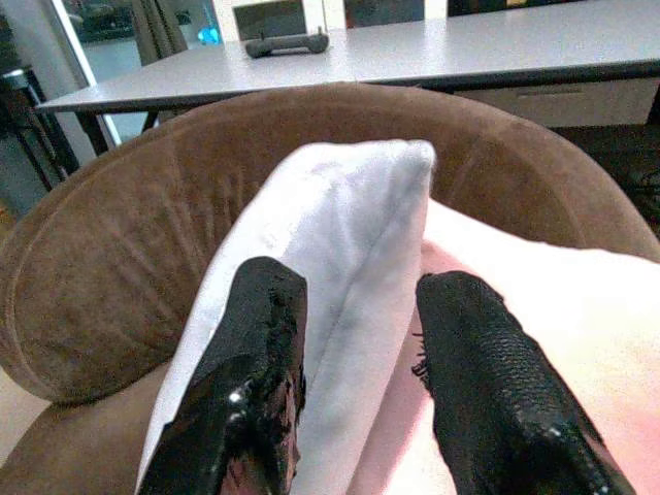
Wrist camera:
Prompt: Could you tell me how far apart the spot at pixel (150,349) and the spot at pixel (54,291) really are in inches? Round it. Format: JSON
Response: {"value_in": 6}

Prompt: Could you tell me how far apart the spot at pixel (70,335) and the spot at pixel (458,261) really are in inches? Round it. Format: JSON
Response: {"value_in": 21}

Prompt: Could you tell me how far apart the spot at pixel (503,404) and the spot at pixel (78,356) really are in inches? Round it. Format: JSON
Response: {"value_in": 26}

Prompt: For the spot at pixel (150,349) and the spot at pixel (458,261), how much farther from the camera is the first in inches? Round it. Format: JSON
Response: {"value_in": 13}

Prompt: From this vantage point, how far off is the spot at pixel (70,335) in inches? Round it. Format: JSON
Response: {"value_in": 23}

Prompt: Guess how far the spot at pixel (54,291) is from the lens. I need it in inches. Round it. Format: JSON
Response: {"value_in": 23}

